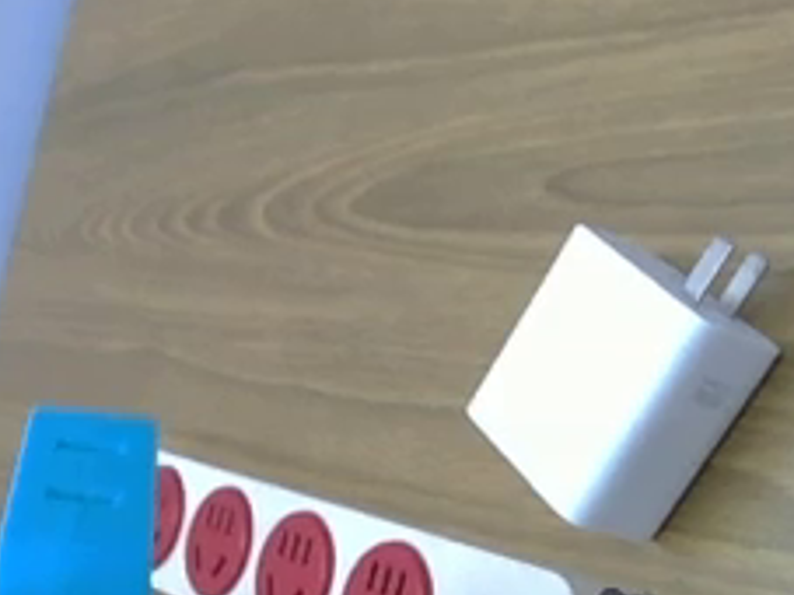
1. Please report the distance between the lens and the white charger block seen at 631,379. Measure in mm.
309 millimetres
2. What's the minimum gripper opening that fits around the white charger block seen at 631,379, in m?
0.057 metres
